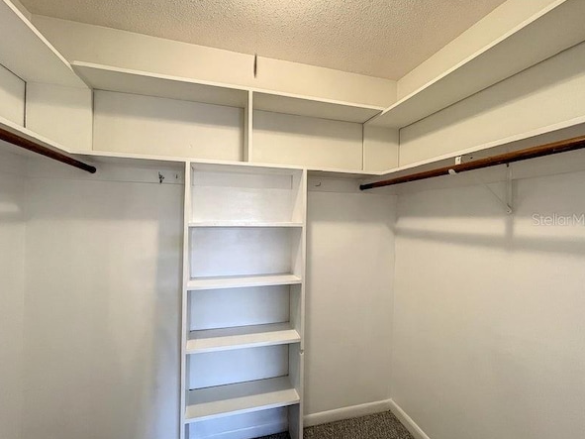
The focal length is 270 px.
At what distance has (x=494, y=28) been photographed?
4.65 feet

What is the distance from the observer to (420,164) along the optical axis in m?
1.46

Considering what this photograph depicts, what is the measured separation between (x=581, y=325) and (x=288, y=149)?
1.72 metres

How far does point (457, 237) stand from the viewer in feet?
5.36

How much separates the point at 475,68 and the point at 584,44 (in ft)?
1.16

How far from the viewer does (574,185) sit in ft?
3.66

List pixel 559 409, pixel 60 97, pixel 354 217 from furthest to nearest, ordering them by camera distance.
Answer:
pixel 354 217, pixel 60 97, pixel 559 409

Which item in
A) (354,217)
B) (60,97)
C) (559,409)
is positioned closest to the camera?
(559,409)

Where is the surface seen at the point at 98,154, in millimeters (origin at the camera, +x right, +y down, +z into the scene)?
(-987, -332, 1317)

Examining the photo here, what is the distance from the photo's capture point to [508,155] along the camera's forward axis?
1.07 m

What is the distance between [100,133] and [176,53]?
2.28 feet

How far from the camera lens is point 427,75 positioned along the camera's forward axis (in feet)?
6.07

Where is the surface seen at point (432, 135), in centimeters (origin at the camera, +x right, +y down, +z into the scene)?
(95, -58, 185)

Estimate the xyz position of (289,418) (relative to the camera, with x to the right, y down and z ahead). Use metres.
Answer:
(-0.02, 1.41, 1.88)

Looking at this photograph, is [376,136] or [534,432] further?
[376,136]

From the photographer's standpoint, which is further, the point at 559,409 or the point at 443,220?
the point at 443,220

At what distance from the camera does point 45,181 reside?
148cm

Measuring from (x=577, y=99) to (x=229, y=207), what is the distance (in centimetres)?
177

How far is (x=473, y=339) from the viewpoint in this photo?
154 cm

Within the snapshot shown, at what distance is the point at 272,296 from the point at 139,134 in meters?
1.38

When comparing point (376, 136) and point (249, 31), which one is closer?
point (249, 31)

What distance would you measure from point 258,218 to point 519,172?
4.72ft

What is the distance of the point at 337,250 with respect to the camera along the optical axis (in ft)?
6.77
